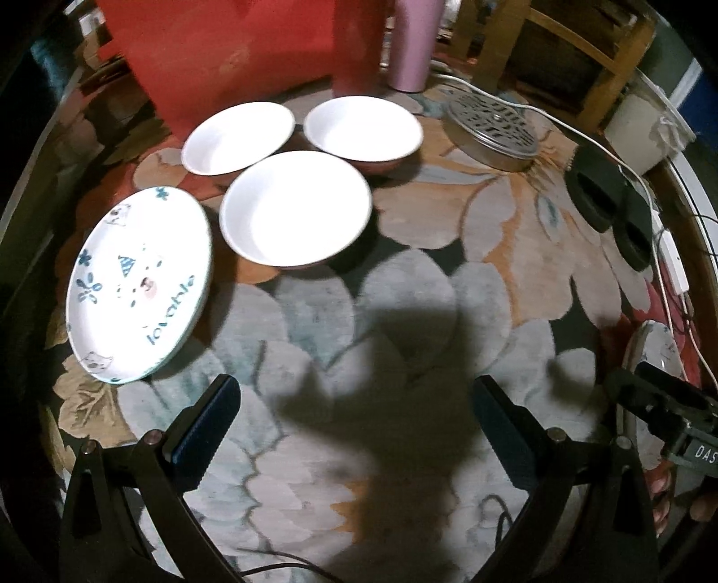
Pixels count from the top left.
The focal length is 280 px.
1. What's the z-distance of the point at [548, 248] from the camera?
25.0 centimeters
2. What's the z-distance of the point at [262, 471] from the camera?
17.1 centimeters
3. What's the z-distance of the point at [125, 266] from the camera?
20.4 centimeters
